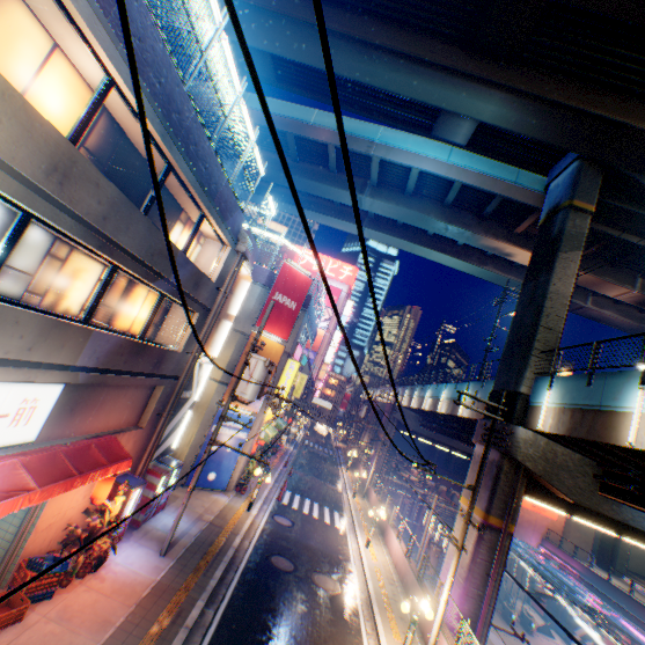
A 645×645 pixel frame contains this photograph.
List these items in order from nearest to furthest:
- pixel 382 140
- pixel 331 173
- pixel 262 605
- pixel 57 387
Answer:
pixel 57 387, pixel 262 605, pixel 382 140, pixel 331 173

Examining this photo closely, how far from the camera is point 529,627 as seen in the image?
117 ft

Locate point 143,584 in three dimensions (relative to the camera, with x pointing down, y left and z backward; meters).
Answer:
(8.00, 5.51, -11.79)

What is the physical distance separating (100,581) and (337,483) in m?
27.7

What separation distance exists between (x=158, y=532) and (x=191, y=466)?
5.64 m

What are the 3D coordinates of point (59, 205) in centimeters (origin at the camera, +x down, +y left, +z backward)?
(-214, 478, -667)

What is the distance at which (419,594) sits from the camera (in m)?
16.8

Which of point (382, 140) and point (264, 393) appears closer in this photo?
point (264, 393)

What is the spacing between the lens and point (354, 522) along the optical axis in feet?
85.3

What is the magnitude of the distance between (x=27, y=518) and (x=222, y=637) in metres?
6.45

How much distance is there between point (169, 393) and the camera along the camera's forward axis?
1486 centimetres

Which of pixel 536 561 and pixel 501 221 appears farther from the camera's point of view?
pixel 536 561

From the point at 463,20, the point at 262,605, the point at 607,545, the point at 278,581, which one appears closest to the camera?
the point at 262,605

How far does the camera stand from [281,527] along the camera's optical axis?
821 inches

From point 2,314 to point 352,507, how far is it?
1111 inches

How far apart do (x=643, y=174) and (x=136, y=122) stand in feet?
80.3

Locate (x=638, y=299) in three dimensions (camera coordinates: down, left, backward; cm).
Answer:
(-189, -2492, -2903)

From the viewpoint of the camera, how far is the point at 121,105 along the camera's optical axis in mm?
7781

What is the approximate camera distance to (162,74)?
25.6ft

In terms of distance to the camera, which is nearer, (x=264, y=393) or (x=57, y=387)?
(x=57, y=387)

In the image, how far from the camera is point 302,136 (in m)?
27.9

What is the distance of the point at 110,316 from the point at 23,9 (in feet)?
24.1

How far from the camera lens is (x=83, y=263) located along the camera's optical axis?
30.2ft
